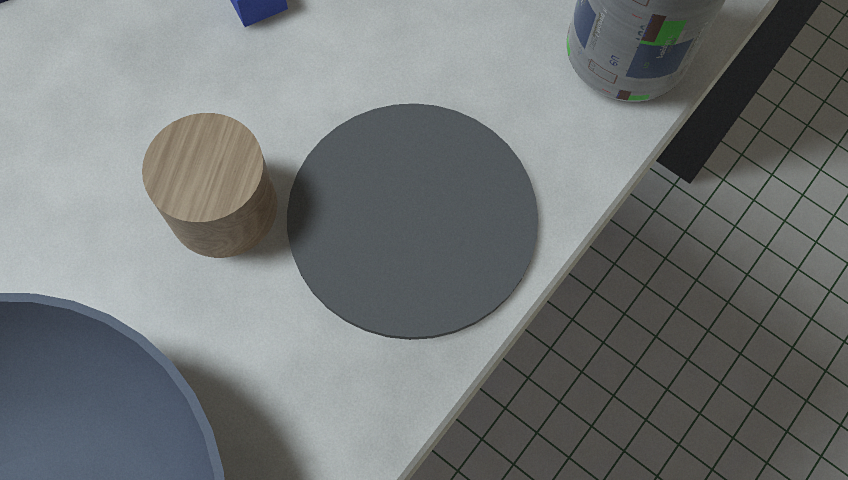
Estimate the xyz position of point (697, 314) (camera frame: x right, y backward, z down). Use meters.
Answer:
(0.374, -1.246, 0.102)

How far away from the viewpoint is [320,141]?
1.222 feet

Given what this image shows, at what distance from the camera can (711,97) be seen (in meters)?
1.13

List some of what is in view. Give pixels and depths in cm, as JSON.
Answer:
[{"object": "cylinder", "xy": [211, 184], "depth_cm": 32.8}]

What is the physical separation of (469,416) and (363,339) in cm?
87.0

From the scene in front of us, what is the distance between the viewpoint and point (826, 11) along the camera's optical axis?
141.9cm

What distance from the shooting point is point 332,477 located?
33.0cm

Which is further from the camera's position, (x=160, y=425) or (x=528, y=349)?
(x=528, y=349)

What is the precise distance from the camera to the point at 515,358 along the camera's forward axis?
1221mm

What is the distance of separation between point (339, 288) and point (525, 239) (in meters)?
0.07

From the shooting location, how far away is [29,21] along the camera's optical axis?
0.40 meters

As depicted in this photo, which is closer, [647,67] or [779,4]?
[647,67]

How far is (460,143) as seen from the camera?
373 millimetres

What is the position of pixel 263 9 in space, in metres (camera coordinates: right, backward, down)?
(-0.069, -0.390, -0.099)

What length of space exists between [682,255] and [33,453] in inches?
42.28

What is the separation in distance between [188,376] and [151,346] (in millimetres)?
54

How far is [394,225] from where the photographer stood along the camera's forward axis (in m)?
0.36

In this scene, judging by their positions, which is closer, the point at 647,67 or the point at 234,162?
the point at 234,162
